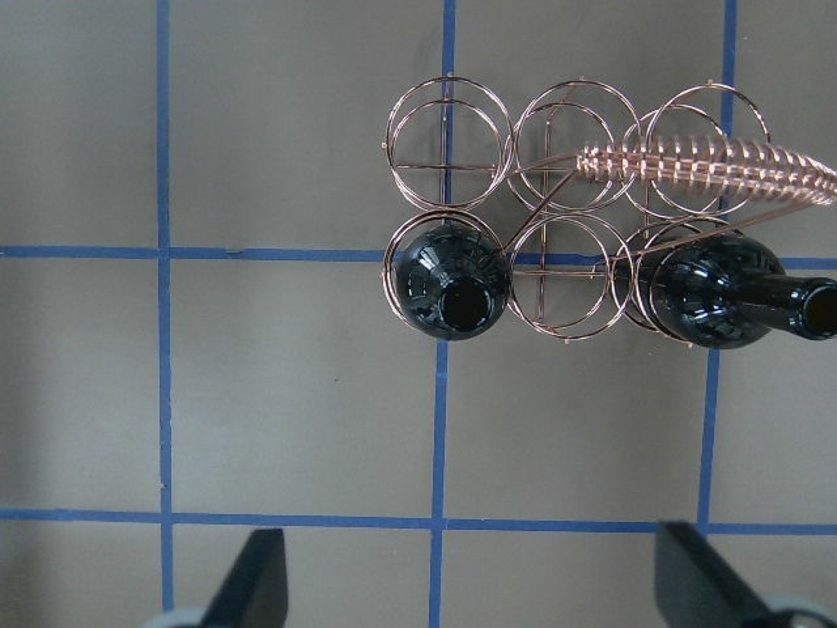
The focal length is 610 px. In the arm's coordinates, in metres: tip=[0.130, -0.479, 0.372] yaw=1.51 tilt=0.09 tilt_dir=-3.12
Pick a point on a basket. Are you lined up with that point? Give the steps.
Basket: pixel (576, 132)
Going straight down, the gripper lands at: (439, 369)
Gap right in the image: about 0.120 m
Gap up in the image: about 0.202 m
Image right, in the arm's axes = (cos(yaw), sin(yaw)) = (cos(1.51), sin(1.51)) = (0.061, 0.998)
Image up, in the arm's axes = (-sin(yaw), cos(yaw)) = (-0.998, 0.061)
Move = gap right * image right + gap up * image up = 0.120 * (0.061, 0.998) + 0.202 * (-0.998, 0.061) = (-0.194, 0.132) m
New position = tip + move = (0.130, -0.479) + (-0.194, 0.132) = (-0.064, -0.347) m
Length of the move = sqrt((-0.194)^2 + 0.132^2) = 0.235 m
Lined up (within 0.02 m)? 0.235 >= 0.02, so no
